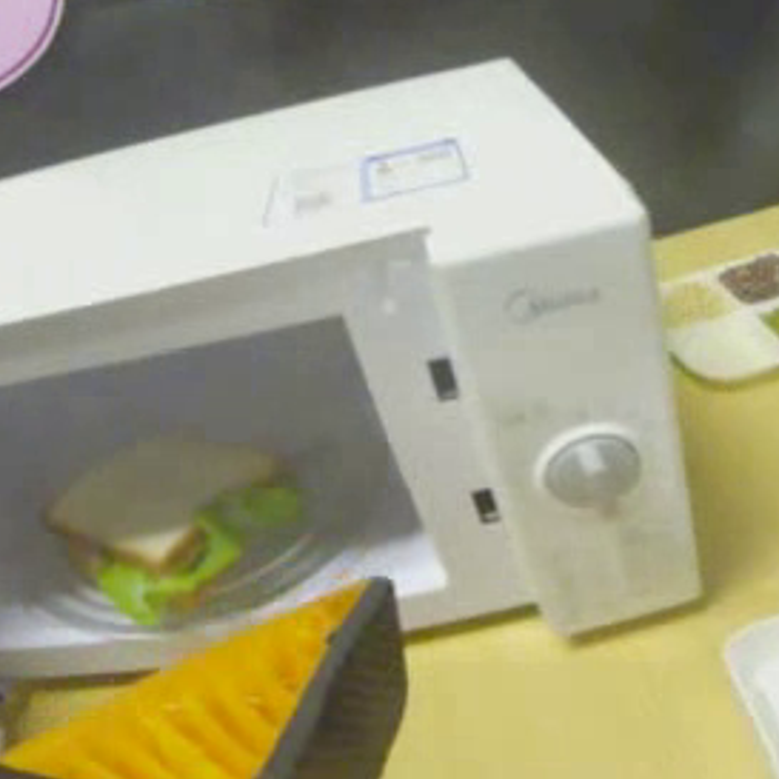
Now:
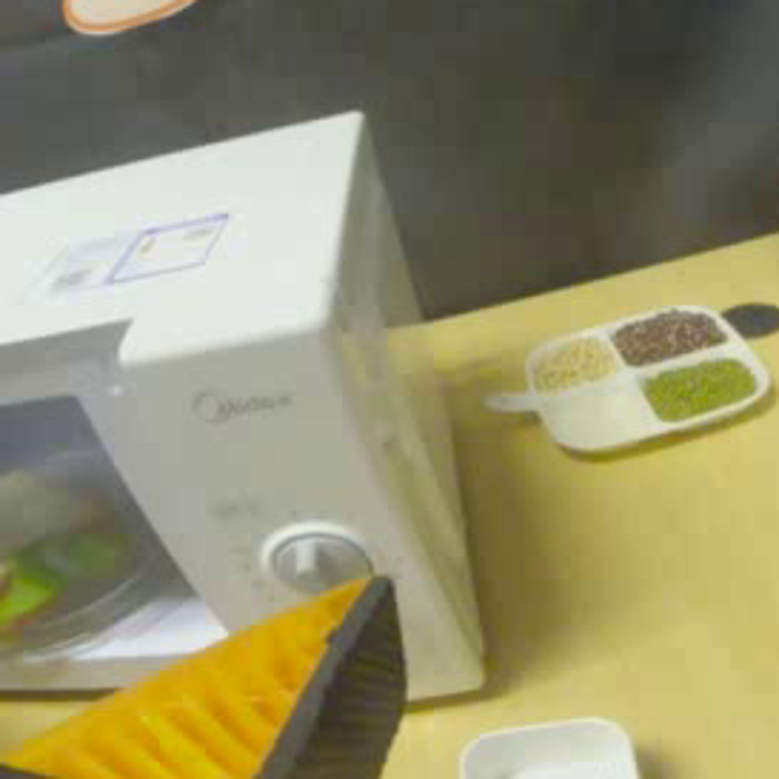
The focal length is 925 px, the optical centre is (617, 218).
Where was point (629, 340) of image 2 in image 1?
[736, 282]
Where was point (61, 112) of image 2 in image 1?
[153, 72]
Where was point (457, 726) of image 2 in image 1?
[689, 634]
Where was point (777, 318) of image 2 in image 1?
out of view
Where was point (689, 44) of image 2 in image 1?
[772, 9]
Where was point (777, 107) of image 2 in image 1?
out of view
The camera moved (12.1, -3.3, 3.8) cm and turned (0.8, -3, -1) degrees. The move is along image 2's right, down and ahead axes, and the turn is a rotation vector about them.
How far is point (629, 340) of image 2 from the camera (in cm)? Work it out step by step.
Match in image 1: (736, 282)
Lens distortion: too large to triangulate
Estimated depth: about 67.7 cm
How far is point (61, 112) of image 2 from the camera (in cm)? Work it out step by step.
Match in image 1: (153, 72)
Lens distortion: too large to triangulate
Estimated depth: about 63.8 cm
